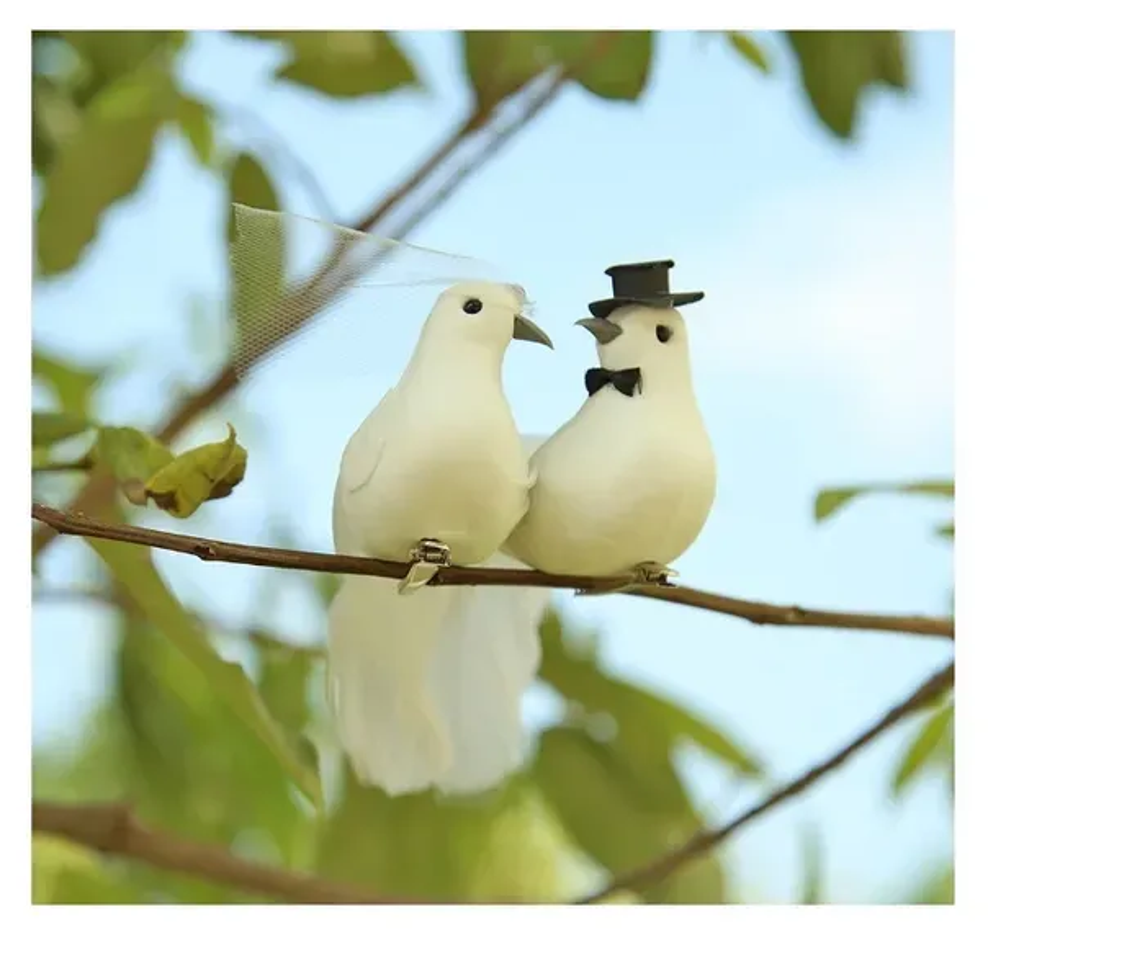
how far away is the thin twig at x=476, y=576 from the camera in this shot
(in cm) About 54.4 cm.
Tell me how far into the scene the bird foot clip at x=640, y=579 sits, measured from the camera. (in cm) Approximately 55.9 cm.
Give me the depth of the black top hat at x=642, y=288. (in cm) Roughly 56.4 cm.
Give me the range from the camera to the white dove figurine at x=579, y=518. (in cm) Roughly 54.9 cm.
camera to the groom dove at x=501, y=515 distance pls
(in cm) 54.1 cm, roughly.
